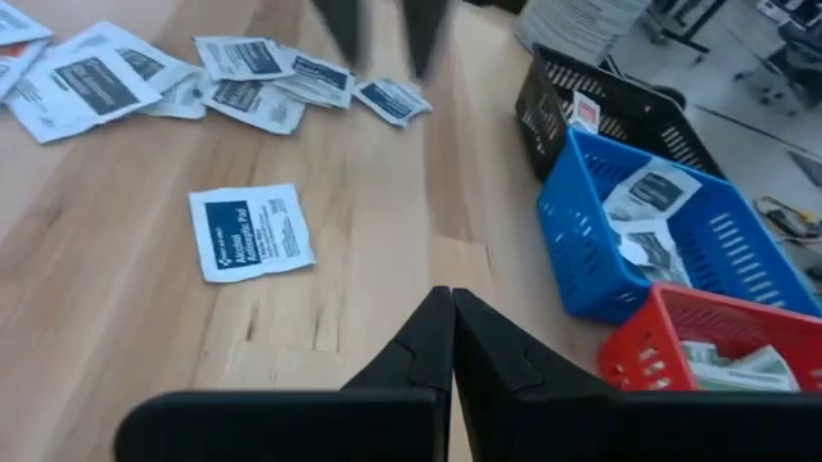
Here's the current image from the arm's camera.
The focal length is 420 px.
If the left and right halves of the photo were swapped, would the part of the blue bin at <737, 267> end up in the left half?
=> Yes
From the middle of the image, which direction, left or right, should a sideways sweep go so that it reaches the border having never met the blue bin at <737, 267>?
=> Left
